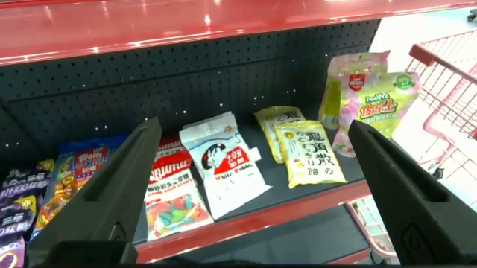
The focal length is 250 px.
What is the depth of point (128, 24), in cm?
18.9
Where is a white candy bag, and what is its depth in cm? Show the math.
Position in the image: (212, 141)
Edge pixels: (201, 123), (242, 204)
Span in pixels = sqrt((242 - 201)**2 + (204 - 123)**2) = 91 px
Actual span ~ 21.4 cm
Depth = focal length * actual span / span in pixels = 250 * 21.4 / 91 = 58.8 cm
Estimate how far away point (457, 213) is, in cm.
7.6
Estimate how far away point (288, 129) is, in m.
0.63
